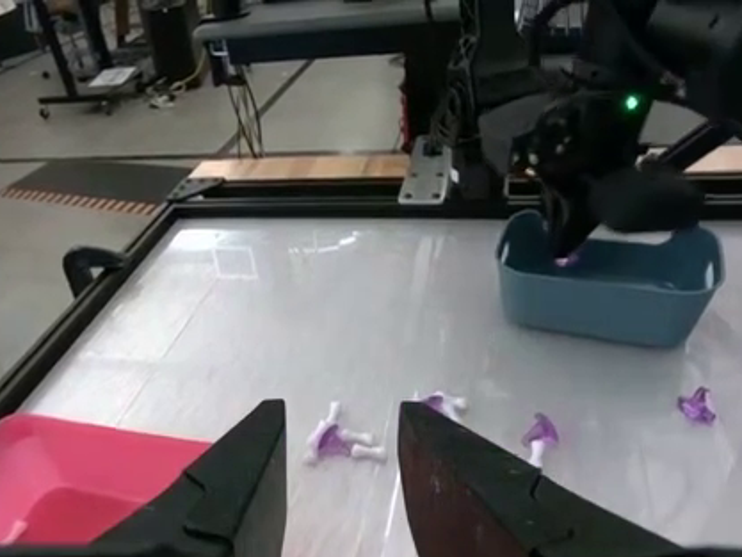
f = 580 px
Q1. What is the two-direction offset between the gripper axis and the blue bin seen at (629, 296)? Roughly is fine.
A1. Go 0.23 metres to the right and 0.06 metres down.

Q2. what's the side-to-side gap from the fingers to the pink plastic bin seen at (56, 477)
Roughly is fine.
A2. That's 0.18 metres to the left.

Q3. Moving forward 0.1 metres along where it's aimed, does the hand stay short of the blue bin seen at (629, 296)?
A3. yep

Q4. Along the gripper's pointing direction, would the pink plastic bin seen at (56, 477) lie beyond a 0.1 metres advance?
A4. yep

